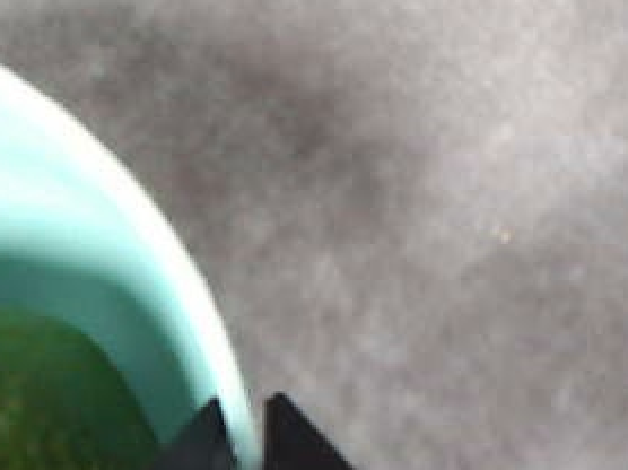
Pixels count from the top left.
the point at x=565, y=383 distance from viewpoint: 16 cm
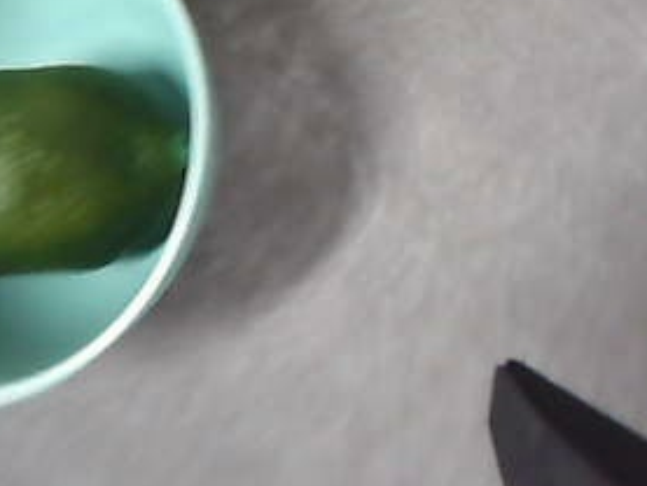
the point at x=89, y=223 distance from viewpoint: 24 cm
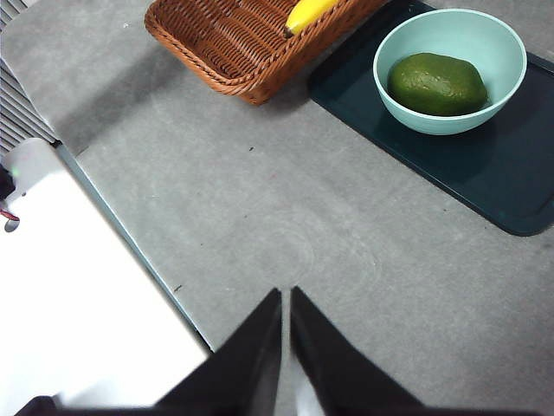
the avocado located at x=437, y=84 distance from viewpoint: 33 cm
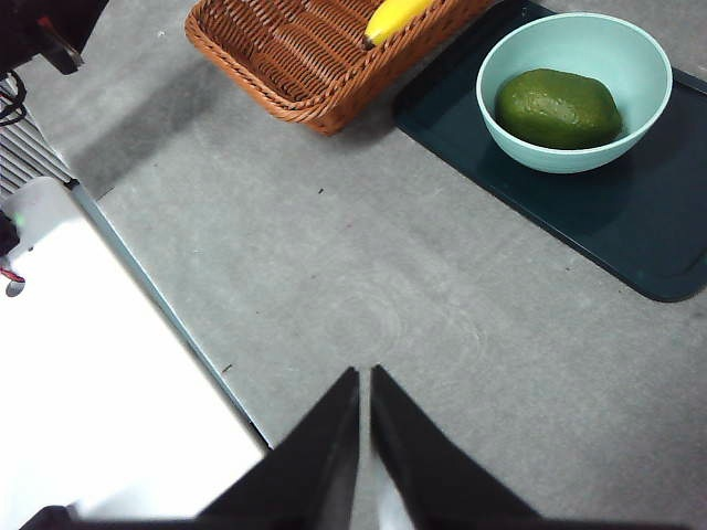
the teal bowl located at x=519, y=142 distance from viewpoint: 32 cm
